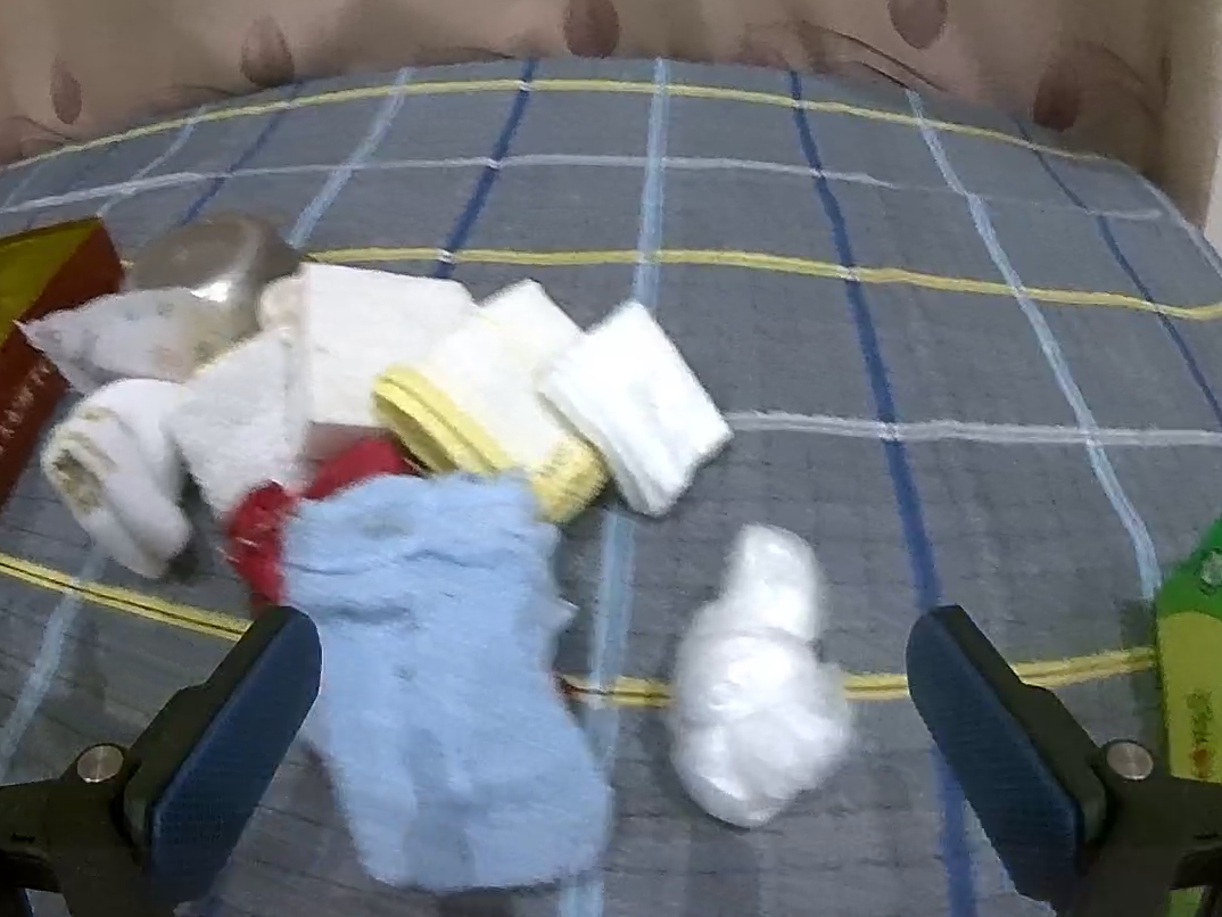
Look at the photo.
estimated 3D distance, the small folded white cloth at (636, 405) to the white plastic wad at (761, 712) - 0.109 metres
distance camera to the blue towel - 0.149 metres
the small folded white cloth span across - 0.062 metres
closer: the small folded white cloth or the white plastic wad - the white plastic wad
